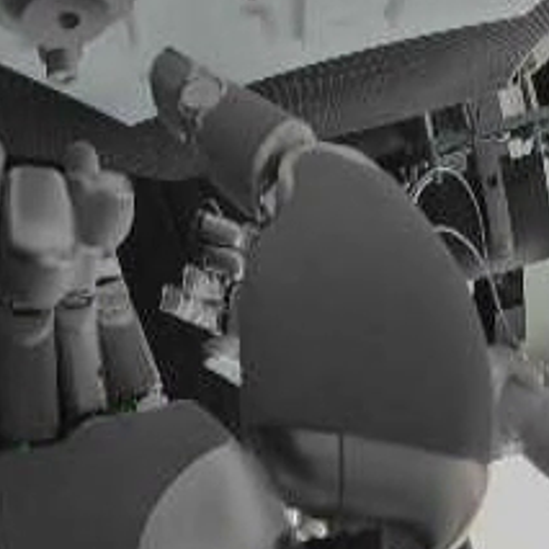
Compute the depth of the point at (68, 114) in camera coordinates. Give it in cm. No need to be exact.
~23 cm
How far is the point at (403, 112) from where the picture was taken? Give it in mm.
~565 mm
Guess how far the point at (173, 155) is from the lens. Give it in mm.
~464 mm
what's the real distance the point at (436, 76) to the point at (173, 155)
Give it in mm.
~367 mm
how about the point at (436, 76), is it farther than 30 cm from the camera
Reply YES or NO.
YES
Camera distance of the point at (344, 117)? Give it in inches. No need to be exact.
~20 in
